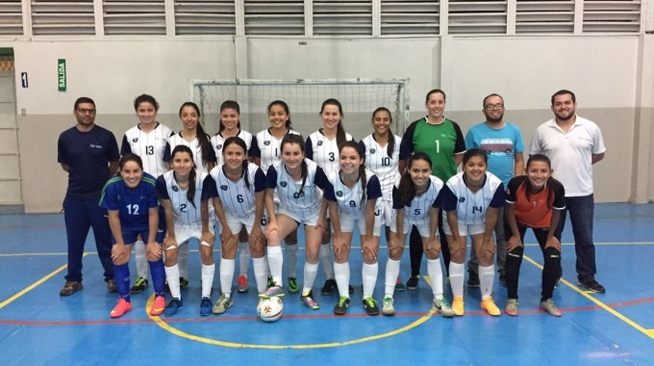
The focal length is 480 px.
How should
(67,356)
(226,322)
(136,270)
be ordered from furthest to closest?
(136,270) → (226,322) → (67,356)

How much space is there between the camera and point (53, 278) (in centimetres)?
528

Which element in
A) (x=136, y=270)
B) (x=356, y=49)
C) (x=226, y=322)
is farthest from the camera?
(x=356, y=49)

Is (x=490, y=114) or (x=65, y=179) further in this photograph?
(x=65, y=179)

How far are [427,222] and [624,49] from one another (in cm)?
758

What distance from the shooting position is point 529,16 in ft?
30.5

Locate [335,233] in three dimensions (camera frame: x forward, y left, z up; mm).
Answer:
(4312, -74, -456)

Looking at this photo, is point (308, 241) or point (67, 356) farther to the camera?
point (308, 241)

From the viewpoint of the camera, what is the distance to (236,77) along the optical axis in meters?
9.09

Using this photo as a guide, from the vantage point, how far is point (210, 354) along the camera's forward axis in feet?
11.4

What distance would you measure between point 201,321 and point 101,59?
679 centimetres

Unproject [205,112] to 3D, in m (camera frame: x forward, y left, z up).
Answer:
(9.16, 2.33, 1.36)

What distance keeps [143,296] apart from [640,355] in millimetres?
4227

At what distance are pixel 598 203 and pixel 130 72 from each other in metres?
9.56

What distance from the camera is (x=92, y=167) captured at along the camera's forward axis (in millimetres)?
4750

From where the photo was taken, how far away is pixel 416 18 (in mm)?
9266

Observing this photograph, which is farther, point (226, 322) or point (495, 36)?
point (495, 36)

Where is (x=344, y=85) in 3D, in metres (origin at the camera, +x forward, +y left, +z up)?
(9.16, -0.34, 1.87)

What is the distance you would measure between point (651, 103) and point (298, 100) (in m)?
6.93

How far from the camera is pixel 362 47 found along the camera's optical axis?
9.13 m

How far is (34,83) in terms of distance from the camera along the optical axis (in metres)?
9.00

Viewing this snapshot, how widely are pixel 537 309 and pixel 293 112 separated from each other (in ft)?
20.2

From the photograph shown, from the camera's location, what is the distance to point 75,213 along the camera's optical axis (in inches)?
188
